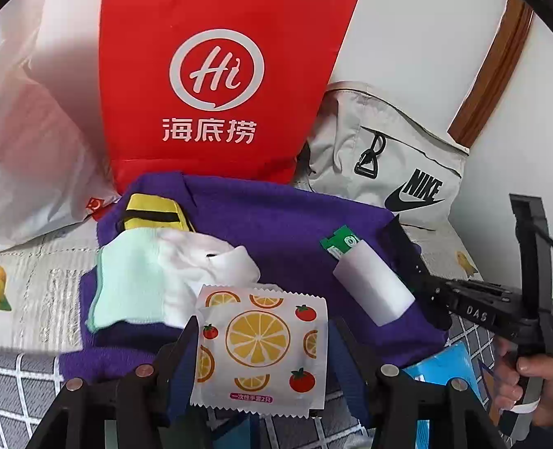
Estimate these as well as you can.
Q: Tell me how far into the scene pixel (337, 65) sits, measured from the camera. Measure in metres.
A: Close to 0.340 m.
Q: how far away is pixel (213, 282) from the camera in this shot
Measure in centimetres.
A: Maybe 17.3 cm.
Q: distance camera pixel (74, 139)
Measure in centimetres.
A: It's 18.8 cm away.
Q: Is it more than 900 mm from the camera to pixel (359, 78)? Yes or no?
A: No.
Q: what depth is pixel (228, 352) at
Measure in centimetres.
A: I'd estimate 9.7 cm.
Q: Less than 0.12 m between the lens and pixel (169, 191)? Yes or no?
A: No.
